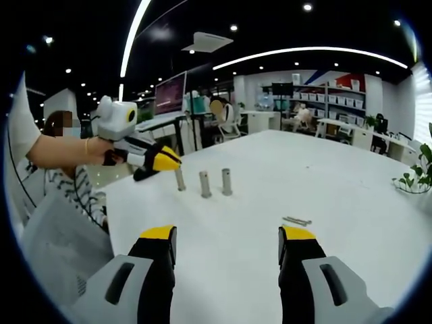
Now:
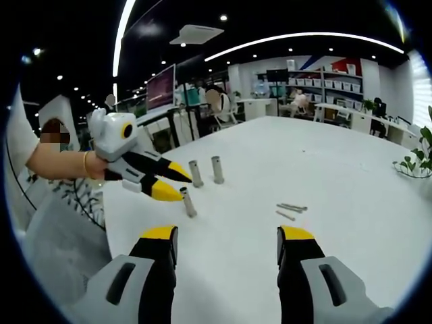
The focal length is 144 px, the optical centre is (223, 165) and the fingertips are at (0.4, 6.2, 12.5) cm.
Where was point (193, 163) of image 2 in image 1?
[203, 173]
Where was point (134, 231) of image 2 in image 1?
[135, 234]
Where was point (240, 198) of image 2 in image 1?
[247, 210]
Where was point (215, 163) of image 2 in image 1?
[225, 175]
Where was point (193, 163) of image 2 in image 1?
[203, 174]
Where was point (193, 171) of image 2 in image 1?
[202, 181]
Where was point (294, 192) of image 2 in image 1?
[298, 206]
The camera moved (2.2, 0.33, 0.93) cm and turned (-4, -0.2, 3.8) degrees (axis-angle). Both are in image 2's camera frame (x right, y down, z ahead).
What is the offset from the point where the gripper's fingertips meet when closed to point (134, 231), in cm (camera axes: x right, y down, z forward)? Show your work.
Match in image 1: (135, 234)
Lens distortion: too large to triangulate
Depth ≈ 22.1 cm
Right of the camera ≈ -17.5 cm
Down from the camera ≈ 13.2 cm
From the fingertips = (right, down, depth) - fingertips = (-17.5, 13.2, 22.1) - (0.4, 6.2, 12.5) = (-17.9, 7.0, 9.6) cm
Would the fingertips close on that exact spot? no
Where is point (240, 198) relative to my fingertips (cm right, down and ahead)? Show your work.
Match in image 1: (247, 210)
Lens distortion: small
Without the rotation = (247, 210) rotated by (4, 0.2, -3.8) degrees = (250, 198)
Disparity in x = 250 - 240 = 10 px
Pixels from centre = 250 - 223 = 27 px
Depth = (focal length * move right - pixels from centre * move ahead) / disparity = (144 * 2.2 - 27 * 0.93) / 10 = (316.8 - 25.11) / 10 = 291.69 / 10 = 29.2 cm
Right of the camera ≈ 3.6 cm
Down from the camera ≈ 6.9 cm
From the fingertips = (right, down, depth) - fingertips = (3.6, 6.9, 29.2) - (0.4, 6.2, 12.5) = (3.2, 0.7, 16.7) cm
Would the fingertips close on that exact spot? no
